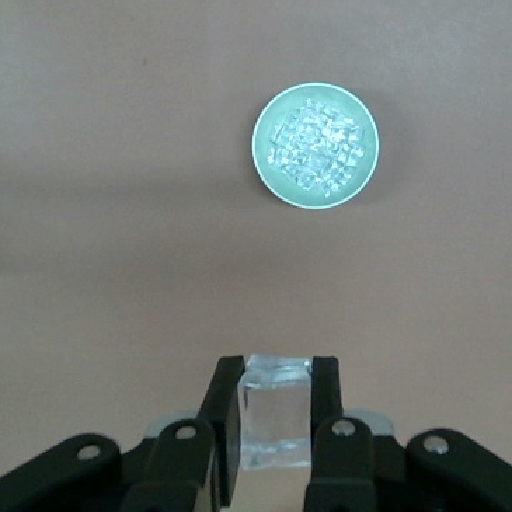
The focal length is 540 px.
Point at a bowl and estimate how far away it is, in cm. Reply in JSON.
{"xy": [265, 170], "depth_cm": 59.8}
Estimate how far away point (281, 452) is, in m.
0.152
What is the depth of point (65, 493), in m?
0.099
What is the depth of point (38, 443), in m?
0.704
